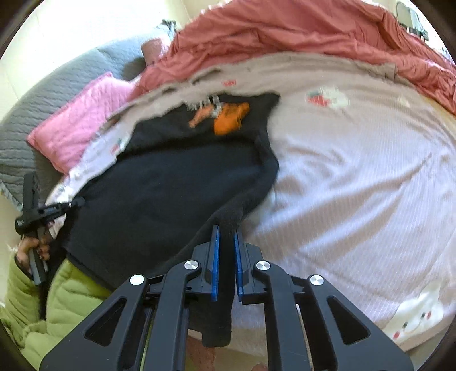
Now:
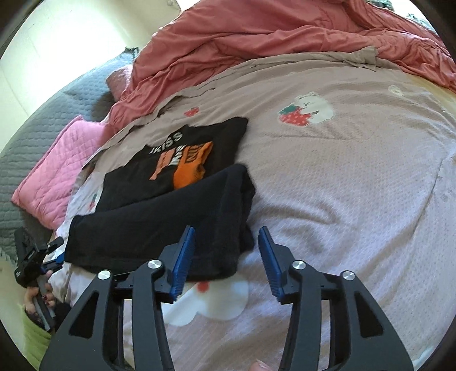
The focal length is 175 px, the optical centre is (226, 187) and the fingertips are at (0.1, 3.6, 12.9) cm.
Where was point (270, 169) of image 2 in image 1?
[295, 129]
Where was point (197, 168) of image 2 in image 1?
[236, 120]
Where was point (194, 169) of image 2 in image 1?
[234, 121]
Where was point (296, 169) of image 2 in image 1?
[315, 131]
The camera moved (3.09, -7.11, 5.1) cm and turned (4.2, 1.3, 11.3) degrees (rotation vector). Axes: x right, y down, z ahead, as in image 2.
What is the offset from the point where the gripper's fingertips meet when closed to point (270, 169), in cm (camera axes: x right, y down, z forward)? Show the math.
Match in image 1: (295, 129)
Lens distortion: too large to triangulate
Estimated depth ≈ 20.6 cm
Right of the camera = (x - centre x) · depth / focal length = (270 - 226) · 20.6 / 175 = 5.2 cm
Down from the camera = (y - centre y) · depth / focal length = (169 - 187) · 20.6 / 175 = -2.1 cm
Offset = (right, down, depth) - fingertips = (5.2, -2.1, 20.6) - (0.1, 3.6, 12.9) = (5.1, -5.7, 7.7) cm
Between the fingers? no
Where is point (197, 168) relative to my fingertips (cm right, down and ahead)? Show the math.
Match in image 1: (236, 120)
Lens distortion: too large to triangulate
Estimated depth ≈ 25.1 cm
Right of the camera = (x - centre x) · depth / focal length = (197 - 226) · 25.1 / 175 = -4.2 cm
Down from the camera = (y - centre y) · depth / focal length = (168 - 187) · 25.1 / 175 = -2.7 cm
Offset = (right, down, depth) - fingertips = (-4.2, -2.7, 25.1) - (0.1, 3.6, 12.9) = (-4.3, -6.3, 12.2) cm
Between the fingers? no
